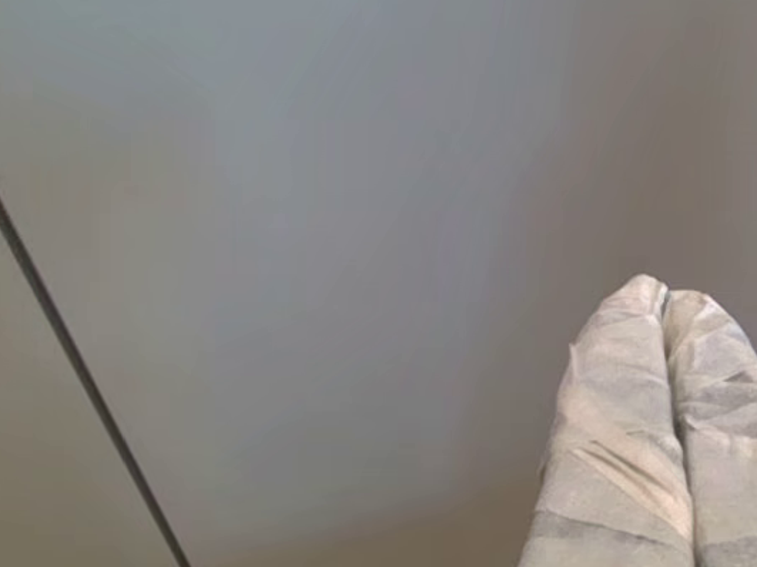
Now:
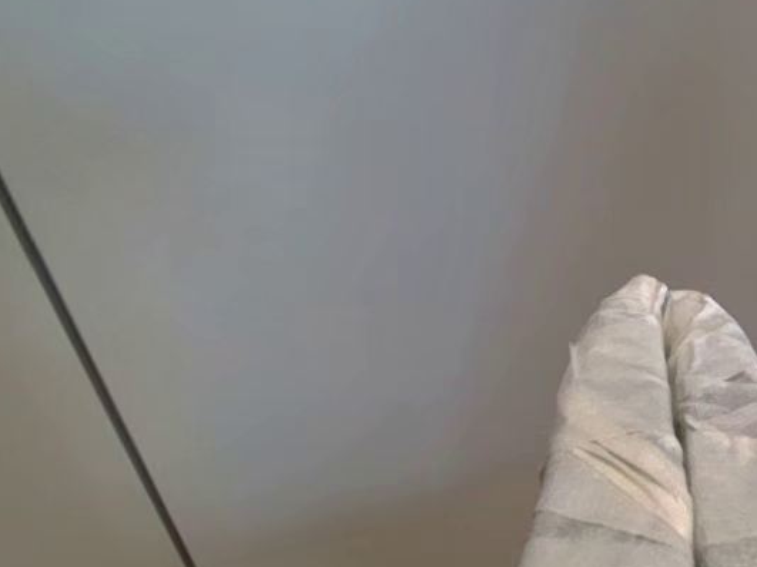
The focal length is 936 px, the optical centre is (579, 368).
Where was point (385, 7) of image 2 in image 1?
out of view
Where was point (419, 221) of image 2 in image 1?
out of view
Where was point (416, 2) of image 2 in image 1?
out of view
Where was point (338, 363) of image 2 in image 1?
out of view
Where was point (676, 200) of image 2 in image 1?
out of view
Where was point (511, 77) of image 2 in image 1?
out of view
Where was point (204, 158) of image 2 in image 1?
out of view
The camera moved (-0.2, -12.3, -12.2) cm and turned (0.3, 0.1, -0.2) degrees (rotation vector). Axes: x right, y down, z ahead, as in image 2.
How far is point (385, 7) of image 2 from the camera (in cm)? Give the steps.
In image 1: out of view, so can't triangulate
Depth by eye ≈ 32.6 cm
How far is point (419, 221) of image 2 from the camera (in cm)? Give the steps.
In image 1: out of view, so can't triangulate
Depth by eye ≈ 39.0 cm
